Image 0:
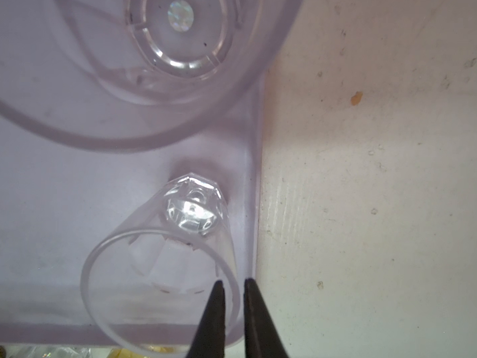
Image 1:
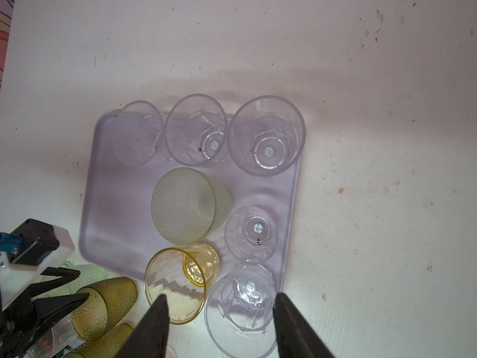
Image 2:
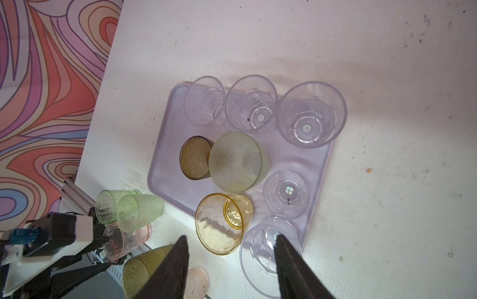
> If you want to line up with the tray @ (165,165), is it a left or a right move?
Left.
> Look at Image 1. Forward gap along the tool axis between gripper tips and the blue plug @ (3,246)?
Roughly 10.1 centimeters.
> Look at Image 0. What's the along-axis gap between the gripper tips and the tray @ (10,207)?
Roughly 6.9 centimeters.
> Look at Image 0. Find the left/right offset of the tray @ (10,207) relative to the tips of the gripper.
Left by 15.5 centimeters.
